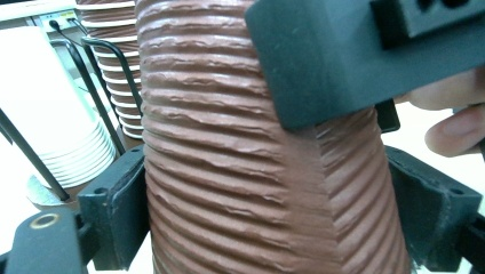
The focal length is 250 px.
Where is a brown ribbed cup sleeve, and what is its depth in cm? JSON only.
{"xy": [271, 202], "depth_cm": 5.1}
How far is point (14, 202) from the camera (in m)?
0.25
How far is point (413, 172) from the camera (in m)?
0.07
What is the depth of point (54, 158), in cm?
21.8
